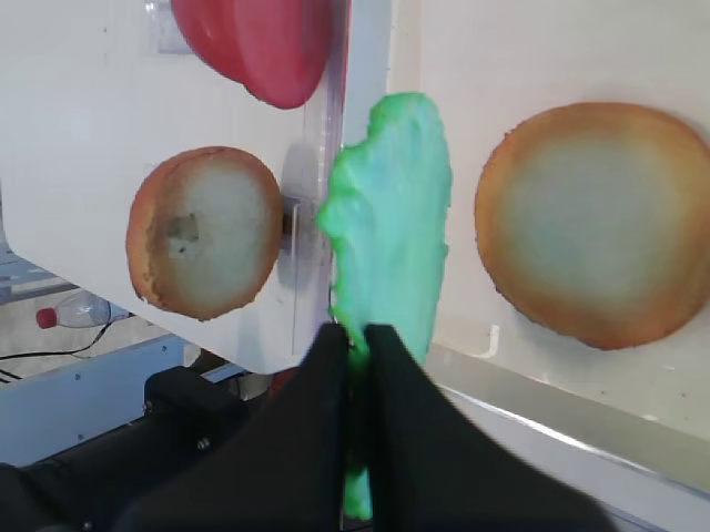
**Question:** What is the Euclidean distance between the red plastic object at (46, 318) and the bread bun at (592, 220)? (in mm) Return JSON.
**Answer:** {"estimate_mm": 896}

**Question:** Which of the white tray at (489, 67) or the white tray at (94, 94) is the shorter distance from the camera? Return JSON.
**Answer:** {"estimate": "white tray at (489, 67)"}

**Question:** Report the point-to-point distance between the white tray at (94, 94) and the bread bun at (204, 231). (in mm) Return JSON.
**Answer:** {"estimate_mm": 244}

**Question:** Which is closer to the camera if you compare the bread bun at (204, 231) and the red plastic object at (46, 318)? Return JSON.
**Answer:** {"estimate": "bread bun"}

